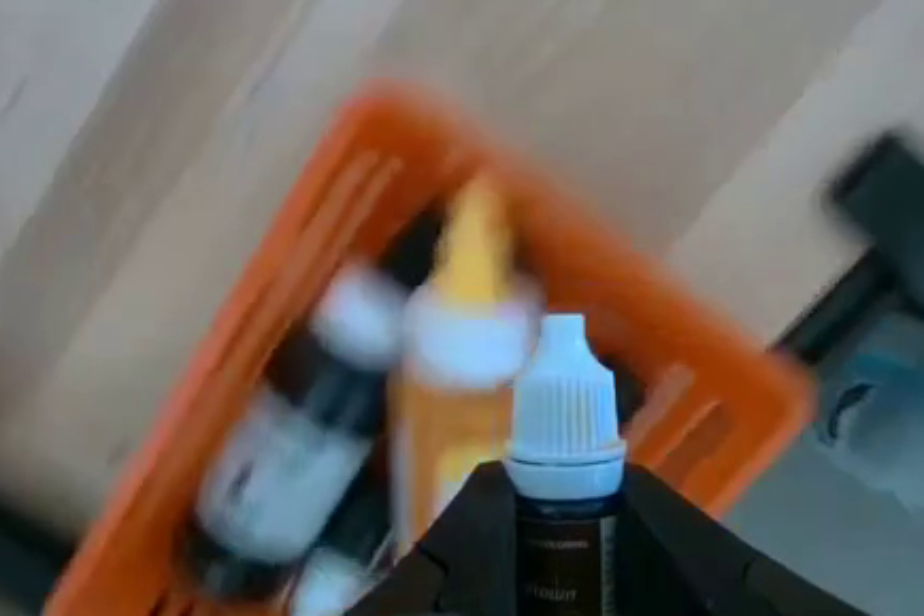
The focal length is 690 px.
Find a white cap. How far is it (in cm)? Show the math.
Location: (565, 406)
Opposite edges: (566, 314), (566, 499)
Size in the image = 499 − 314 = 185 px
True size ≈ 2.5 cm
Depth = focal length × true size / size in the image = 690 × 2.5 / 185 = 9.3 cm
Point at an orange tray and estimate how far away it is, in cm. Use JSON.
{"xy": [720, 363], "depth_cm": 15.3}
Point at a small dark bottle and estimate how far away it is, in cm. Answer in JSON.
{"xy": [558, 565], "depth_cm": 8.9}
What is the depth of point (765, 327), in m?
0.202
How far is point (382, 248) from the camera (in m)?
0.156
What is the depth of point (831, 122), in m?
0.181
